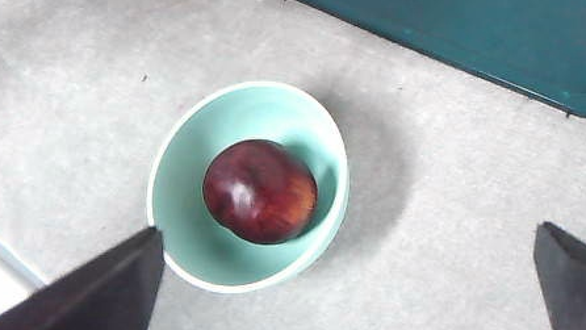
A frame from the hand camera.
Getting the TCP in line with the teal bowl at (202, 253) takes 3.4 in to the left and 5.4 in down.
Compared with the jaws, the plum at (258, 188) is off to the left.
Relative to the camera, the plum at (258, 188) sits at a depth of 12.9 in.
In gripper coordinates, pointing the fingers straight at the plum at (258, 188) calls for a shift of 2.0 in to the left and 3.6 in down.
